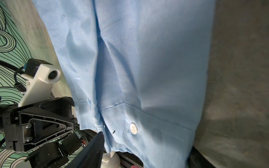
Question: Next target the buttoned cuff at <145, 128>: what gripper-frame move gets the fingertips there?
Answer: 0.8 cm to the right; 0.9 cm up; 0.3 cm forward

